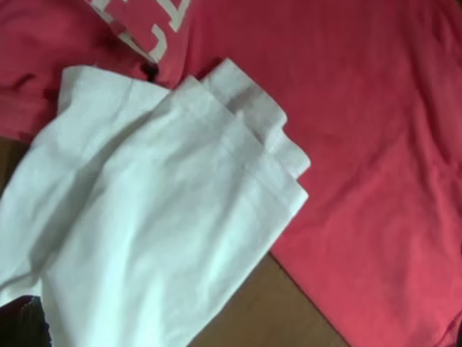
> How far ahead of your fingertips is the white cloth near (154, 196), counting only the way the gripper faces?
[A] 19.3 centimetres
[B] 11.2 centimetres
[A]
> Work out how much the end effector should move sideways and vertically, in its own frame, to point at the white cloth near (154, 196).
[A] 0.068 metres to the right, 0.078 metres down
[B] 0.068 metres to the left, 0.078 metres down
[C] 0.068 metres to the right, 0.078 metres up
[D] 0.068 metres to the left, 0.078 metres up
[B]
